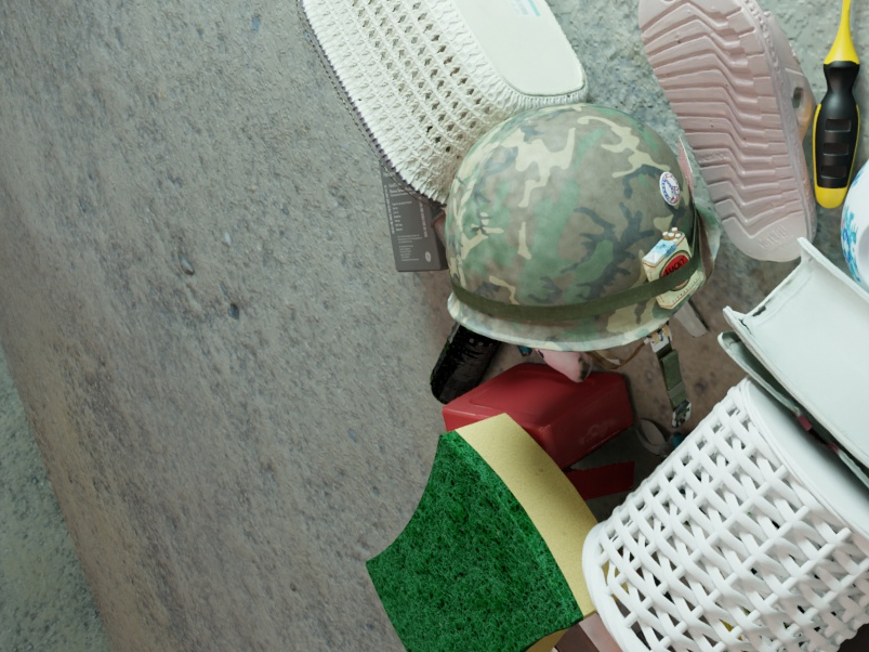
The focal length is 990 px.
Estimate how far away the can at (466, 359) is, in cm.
106.5
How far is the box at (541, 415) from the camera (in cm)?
96.8
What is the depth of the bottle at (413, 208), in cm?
101.1
